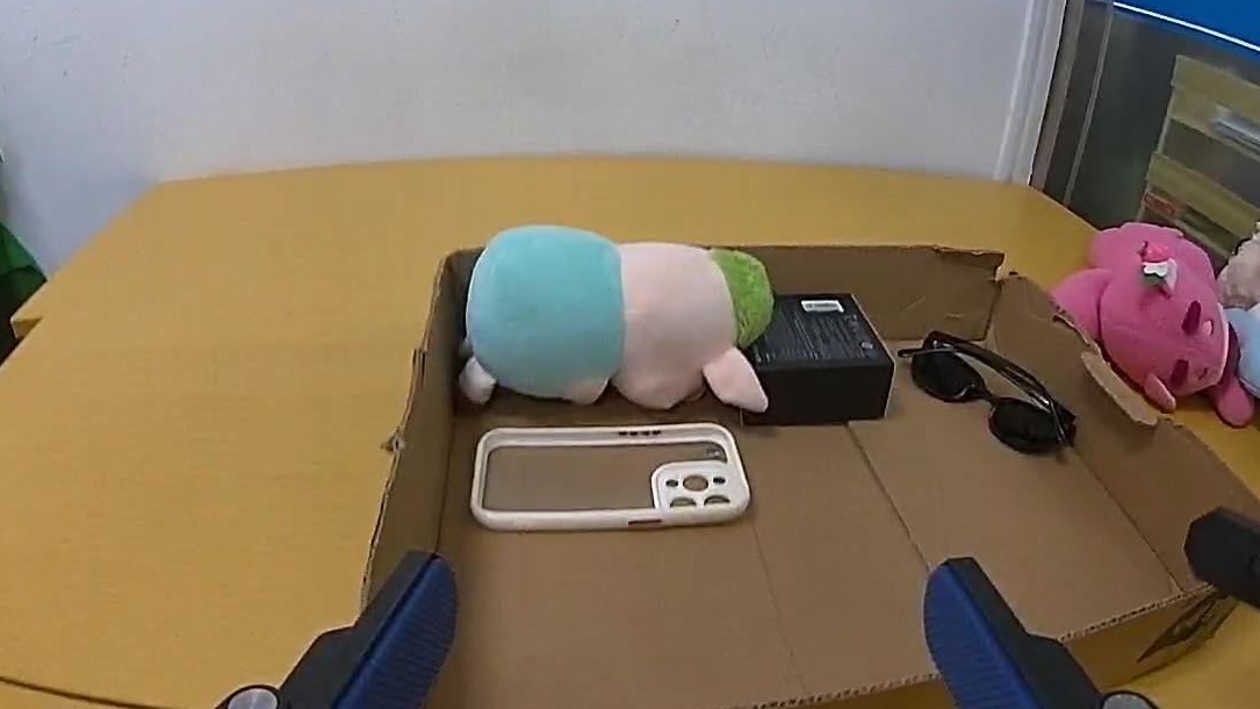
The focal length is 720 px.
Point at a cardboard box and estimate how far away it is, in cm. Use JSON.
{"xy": [623, 667], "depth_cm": 29.5}
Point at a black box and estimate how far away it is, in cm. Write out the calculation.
Position in the image: (822, 363)
Opposite edges: (749, 359), (893, 359)
Size in the image = 893 - 749 = 144 px
Physical size ≈ 9.5 cm
Distance = focal length * physical size / size in the image = 720 * 9.5 / 144 = 47.5 cm
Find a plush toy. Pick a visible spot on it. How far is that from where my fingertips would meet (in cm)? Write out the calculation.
Where the fingertips would meet: at (686, 546), depth ≈ 13.1 cm
Plush toy: at (564, 310), depth ≈ 39.5 cm
Forward = object depth - fingertip depth = 39.5 - 13.1 = 26.4 cm
Right of the fingertips ≈ -6.8 cm
Down from the fingertips ≈ -6.2 cm
Straight-line distance = sqrt(forward^2 + right^2 + down^2) = sqrt(26.4^2 + (-6.8)^2 + (-6.2)^2) = 28.0 cm
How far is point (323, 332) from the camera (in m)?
0.504
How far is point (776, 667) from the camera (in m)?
0.302
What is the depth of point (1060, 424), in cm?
45.2
